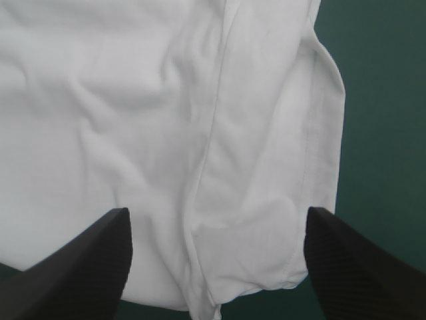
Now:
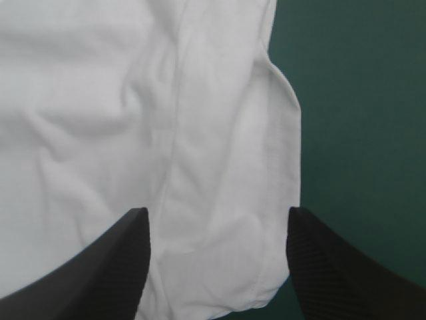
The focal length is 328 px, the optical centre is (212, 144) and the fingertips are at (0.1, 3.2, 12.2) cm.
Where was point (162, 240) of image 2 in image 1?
[198, 214]
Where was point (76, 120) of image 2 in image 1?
[117, 92]
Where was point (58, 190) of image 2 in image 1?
[97, 160]
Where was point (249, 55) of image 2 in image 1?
[297, 33]
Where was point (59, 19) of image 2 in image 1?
out of view
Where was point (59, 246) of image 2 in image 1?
[95, 213]
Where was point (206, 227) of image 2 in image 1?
[241, 205]
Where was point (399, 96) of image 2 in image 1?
out of view
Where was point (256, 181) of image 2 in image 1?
[292, 164]
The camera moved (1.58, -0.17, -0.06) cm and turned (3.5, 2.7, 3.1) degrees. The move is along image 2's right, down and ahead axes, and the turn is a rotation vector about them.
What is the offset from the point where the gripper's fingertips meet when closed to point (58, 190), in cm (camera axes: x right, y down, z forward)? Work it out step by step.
Match in image 1: (97, 160)
Lens distortion: small
Without the rotation = (97, 160) rotated by (-3.5, -2.7, -3.1) degrees = (80, 187)
Shift in x = 80 - 58 = 22 px
Pixels from centre = 80 - 212 = -132 px
Depth = (focal length * move right - pixels from centre * move ahead) / shift = (328 * 1.58 - (-132) * (-0.06)) / 22 = (518.24 - 7.92) / 22 = 510.32 / 22 = 23.2 cm
Right of the camera: about -10.7 cm
Down from the camera: about 3.2 cm
From the fingertips = (right, down, depth) - fingertips = (-10.7, 3.2, 23.2) - (0.1, 3.2, 12.2) = (-10.8, 0.0, 11.0) cm
Between the fingers? no
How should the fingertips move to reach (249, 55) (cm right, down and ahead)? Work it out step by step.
Match in image 1: (297, 33)
Lens distortion: small
Without the rotation = (297, 33) rotated by (-3.5, -2.7, -3.1) degrees = (274, 52)
Shift in x = 274 - 249 = 25 px
Pixels from centre = 274 - 212 = 62 px
Depth = (focal length * move right - pixels from centre * move ahead) / shift = (328 * 1.58 - 62 * (-0.06)) / 25 = (518.24 - (-3.72)) / 25 = 521.96 / 25 = 20.9 cm
Right of the camera = (x - centre x) * depth / focal length = (249 - 212) * 20.9 / 328 = 2.4 cm
Down from the camera = (y - centre y) * depth / focal length = (55 - 144) * 20.9 / 328 = -5.7 cm
From the fingertips = (right, down, depth) - fingertips = (2.4, -5.7, 20.9) - (0.1, 3.2, 12.2) = (2.3, -8.9, 8.7) cm
Between the fingers? no
